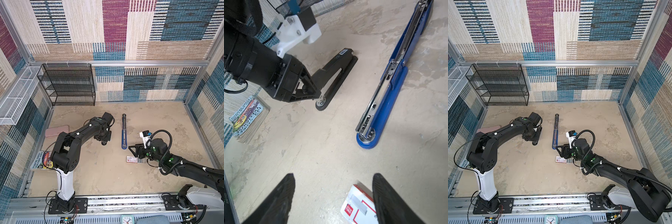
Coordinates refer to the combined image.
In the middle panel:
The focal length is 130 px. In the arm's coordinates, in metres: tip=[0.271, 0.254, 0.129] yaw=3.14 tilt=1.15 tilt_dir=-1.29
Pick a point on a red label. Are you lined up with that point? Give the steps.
Red label: pixel (358, 207)
Going straight down, the gripper lands at: (376, 191)
Error right in the picture ≈ -0.025 m
Error up in the picture ≈ -0.018 m
Picture right, in the arm's axes = (cos(yaw), sin(yaw)) = (cos(3.14), sin(3.14)) = (-1.000, 0.002)
Picture up, in the arm's axes = (-sin(yaw), cos(yaw)) = (-0.002, -1.000)
Move = error right × picture right + error up × picture up = -0.025 × (-1.000, 0.002) + (-0.018) × (-0.002, -1.000) = (0.025, 0.018) m
Target = tip + move = (0.271, 0.254) + (0.025, 0.018) = (0.296, 0.272) m
Distance to move = √(0.025² + 0.018²) = 0.031 m
Lined up (within 0.02 m)? 0.031 ≥ 0.02, so no
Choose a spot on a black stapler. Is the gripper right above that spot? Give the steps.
Black stapler: pixel (338, 67)
Going straight down, the gripper lands at: (376, 191)
Error right in the picture ≈ -0.028 m
Error up in the picture ≈ 0.225 m
Picture right, in the arm's axes = (cos(yaw), sin(yaw)) = (cos(3.14), sin(3.14)) = (-1.000, 0.002)
Picture up, in the arm's axes = (-sin(yaw), cos(yaw)) = (-0.002, -1.000)
Move = error right × picture right + error up × picture up = -0.028 × (-1.000, 0.002) + 0.225 × (-0.002, -1.000) = (0.028, -0.225) m
Target = tip + move = (0.271, 0.254) + (0.028, -0.225) = (0.299, 0.029) m
Distance to move = √(0.028² + (-0.225)²) = 0.227 m
Lined up (within 0.02 m)? 0.227 ≥ 0.02, so no
